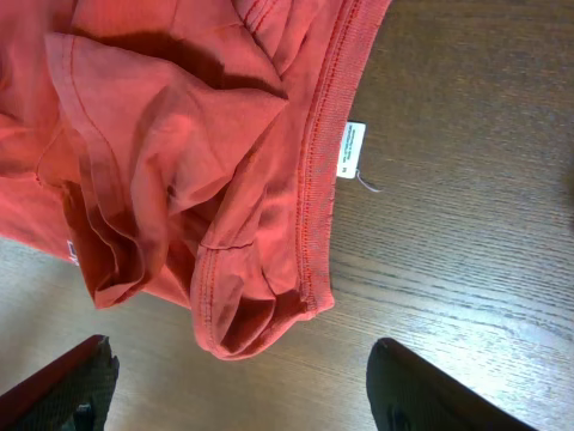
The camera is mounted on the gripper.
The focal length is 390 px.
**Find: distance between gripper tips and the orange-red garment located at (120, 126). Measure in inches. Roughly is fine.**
7

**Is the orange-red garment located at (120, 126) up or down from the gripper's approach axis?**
up

